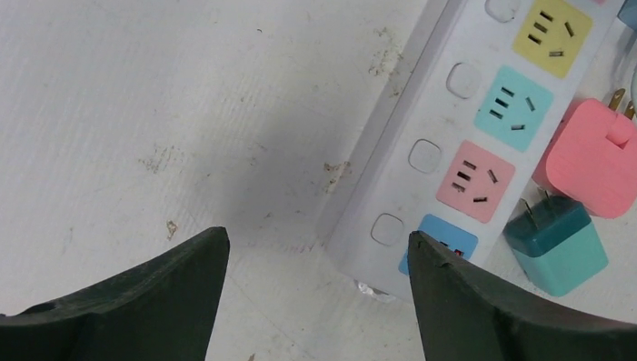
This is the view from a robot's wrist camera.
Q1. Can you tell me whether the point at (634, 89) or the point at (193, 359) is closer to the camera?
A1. The point at (193, 359)

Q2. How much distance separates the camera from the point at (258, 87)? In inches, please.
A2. 8.5 inches

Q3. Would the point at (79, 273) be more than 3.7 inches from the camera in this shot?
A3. Yes

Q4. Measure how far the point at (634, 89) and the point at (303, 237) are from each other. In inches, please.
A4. 8.6 inches

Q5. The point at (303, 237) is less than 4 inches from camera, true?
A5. No

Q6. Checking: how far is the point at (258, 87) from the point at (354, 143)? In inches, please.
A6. 2.4 inches

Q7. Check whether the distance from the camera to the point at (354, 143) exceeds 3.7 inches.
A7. Yes

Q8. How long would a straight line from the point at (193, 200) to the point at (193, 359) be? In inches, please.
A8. 4.6 inches

